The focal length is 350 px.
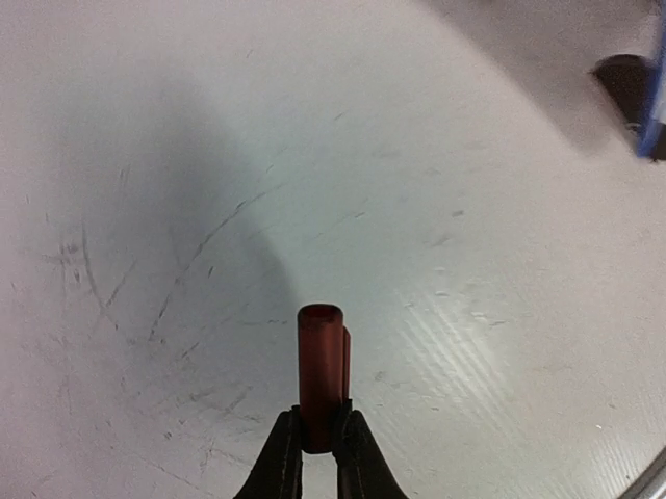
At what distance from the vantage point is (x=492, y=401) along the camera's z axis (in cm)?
15.1

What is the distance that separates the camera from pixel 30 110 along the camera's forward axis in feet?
0.567

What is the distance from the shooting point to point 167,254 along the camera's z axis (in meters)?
0.162

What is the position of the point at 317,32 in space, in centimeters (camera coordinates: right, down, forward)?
(-0.3, -11.2, 16.7)

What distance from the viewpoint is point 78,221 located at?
16.5 cm

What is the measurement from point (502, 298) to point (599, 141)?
113mm

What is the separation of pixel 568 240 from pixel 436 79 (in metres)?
0.108

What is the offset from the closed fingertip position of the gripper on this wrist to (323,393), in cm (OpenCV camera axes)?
(-0.1, -1.5, -1.3)

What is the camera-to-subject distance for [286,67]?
16.6 centimetres

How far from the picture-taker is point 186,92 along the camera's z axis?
0.167 m

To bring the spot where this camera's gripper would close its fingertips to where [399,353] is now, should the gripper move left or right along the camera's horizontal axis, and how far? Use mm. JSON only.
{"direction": "right", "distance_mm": 34}

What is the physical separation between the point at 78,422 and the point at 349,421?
7.20 inches

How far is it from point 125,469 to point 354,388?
0.480ft

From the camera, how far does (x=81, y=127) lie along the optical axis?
16.9cm

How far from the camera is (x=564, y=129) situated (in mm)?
158

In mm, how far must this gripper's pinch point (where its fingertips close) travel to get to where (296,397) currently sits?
67

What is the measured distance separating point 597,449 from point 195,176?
28.0 cm

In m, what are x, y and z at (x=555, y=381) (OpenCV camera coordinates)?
(0.122, 0.073, 0.150)

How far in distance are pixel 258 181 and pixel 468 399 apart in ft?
0.481

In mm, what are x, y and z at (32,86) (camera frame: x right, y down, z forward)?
(-206, -111, 174)

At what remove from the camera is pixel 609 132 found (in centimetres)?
15.6

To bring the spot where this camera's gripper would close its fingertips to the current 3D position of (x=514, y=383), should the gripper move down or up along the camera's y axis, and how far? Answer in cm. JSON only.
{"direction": "down", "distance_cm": 1.9}
